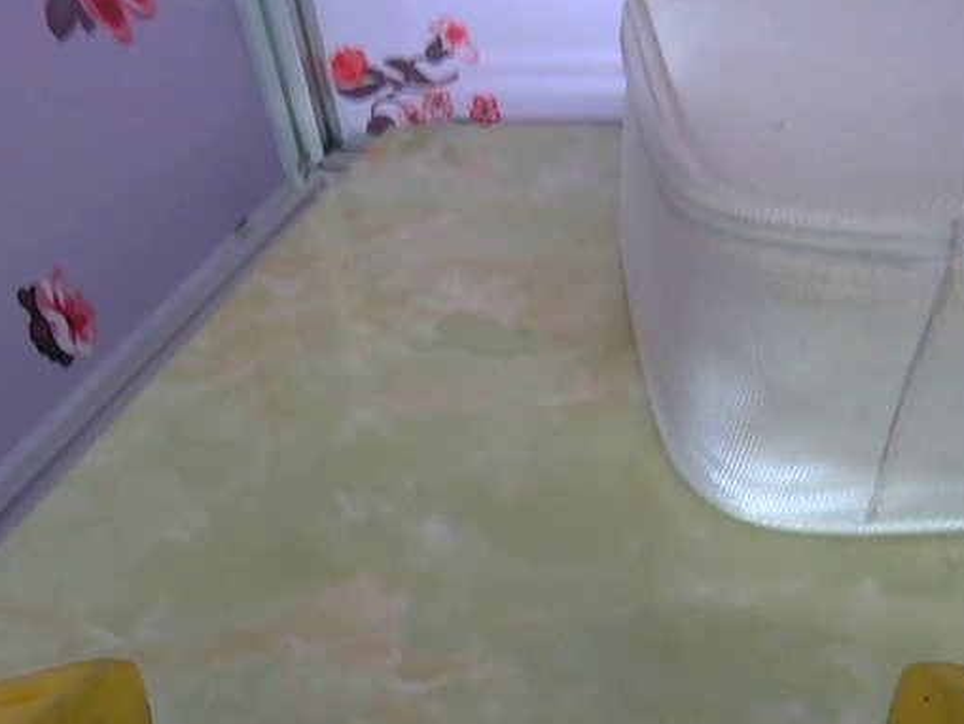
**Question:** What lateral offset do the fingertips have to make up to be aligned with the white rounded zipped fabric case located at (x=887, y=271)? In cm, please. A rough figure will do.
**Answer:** Approximately 7 centimetres right.

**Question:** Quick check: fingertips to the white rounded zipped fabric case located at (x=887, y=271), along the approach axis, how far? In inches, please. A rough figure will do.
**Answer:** Something like 3 inches.

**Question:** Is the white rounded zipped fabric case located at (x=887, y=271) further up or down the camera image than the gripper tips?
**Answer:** In the camera image, the white rounded zipped fabric case located at (x=887, y=271) appears further up.

